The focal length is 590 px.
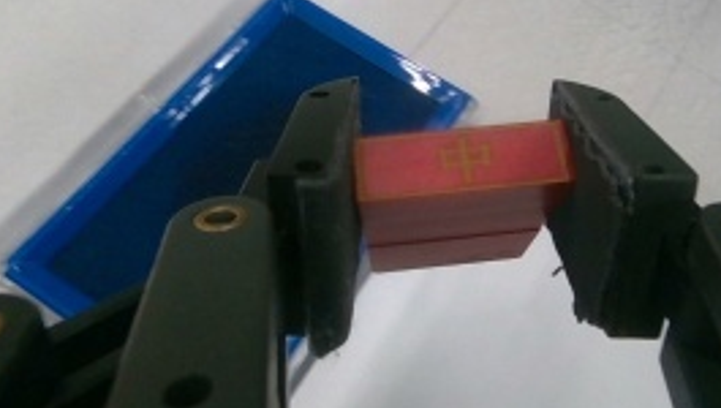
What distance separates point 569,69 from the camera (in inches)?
9.21

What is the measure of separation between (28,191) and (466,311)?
0.15m

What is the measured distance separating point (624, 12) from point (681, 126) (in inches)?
2.33

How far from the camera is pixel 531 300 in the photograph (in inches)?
7.61

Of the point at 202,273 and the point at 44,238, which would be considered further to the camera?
the point at 44,238

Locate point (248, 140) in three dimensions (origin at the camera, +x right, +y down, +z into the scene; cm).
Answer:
(-3.6, -2.1, 19.7)

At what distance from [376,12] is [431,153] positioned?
15.6cm

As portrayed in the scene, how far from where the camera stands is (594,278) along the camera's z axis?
88mm

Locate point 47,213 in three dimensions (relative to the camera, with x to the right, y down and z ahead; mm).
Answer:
(-100, 3, 199)

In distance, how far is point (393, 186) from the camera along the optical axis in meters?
0.10

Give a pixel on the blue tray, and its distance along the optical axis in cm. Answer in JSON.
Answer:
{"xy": [175, 186], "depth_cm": 18.9}

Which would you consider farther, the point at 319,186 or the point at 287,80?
the point at 287,80

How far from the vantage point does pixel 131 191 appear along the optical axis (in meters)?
0.19

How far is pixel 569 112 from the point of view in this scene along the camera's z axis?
9.9cm

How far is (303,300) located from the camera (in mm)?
88

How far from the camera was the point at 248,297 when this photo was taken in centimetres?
6.6

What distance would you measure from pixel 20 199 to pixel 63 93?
4.1cm

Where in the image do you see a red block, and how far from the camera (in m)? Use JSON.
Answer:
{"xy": [463, 159], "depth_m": 0.098}

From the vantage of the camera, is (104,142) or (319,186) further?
(104,142)
